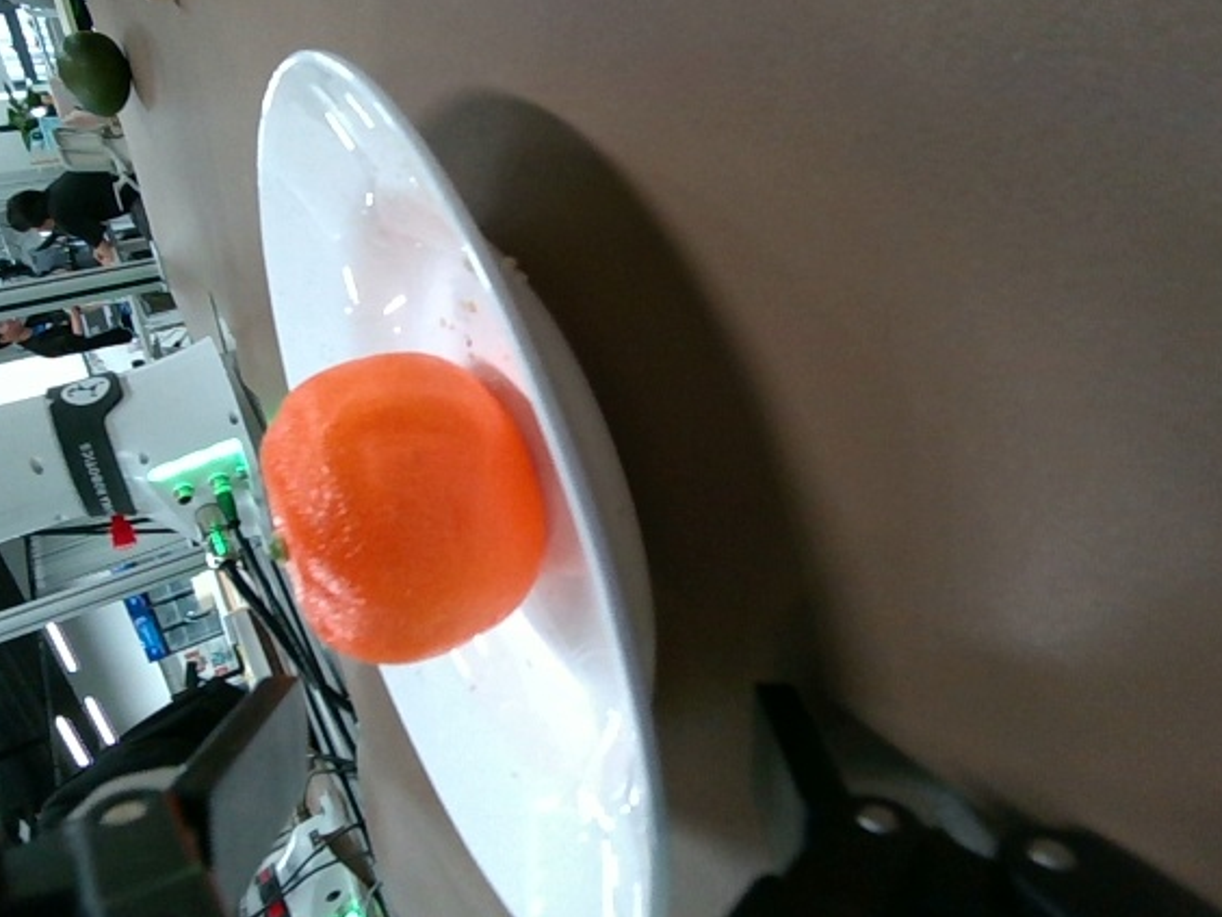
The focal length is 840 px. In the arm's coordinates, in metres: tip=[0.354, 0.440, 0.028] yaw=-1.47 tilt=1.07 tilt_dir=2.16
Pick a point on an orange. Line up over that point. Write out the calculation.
Orange: at (408, 510)
Spot straight below the gripper: (657, 644)
Gap right in the image ≈ -0.036 m
Gap up in the image ≈ 0.028 m
Image right, in the arm's axes = (cos(yaw), sin(yaw)) = (cos(-1.47), sin(-1.47)) = (0.101, -0.995)
Image up, in the arm's axes = (-sin(yaw), cos(yaw)) = (0.995, 0.101)
Move = gap right · image right + gap up · image up = -0.036 · (0.101, -0.995) + 0.028 · (0.995, 0.101) = (0.024, 0.039) m
New position = tip + move = (0.354, 0.440) + (0.024, 0.039) = (0.378, 0.479) m
Length of the move = √(0.024² + 0.039²) = 0.046 m
Lined up before moving (within 0.02 m)? 0.046 ≥ 0.02, so no
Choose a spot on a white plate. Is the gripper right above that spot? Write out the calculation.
White plate: at (391, 224)
Spot straight below the gripper: (657, 644)
Gap right in the image ≈ -0.104 m
Gap up in the image ≈ 0.064 m
Image right, in the arm's axes = (cos(yaw), sin(yaw)) = (cos(-1.47), sin(-1.47)) = (0.101, -0.995)
Image up, in the arm's axes = (-sin(yaw), cos(yaw)) = (0.995, 0.101)
Move = gap right · image right + gap up · image up = -0.104 · (0.101, -0.995) + 0.064 · (0.995, 0.101) = (0.053, 0.110) m
New position = tip + move = (0.354, 0.440) + (0.053, 0.110) = (0.407, 0.550) m
Length of the move = √(0.053² + 0.110²) = 0.122 m
Lined up (within 0.02 m)? 0.122 ≥ 0.02, so no
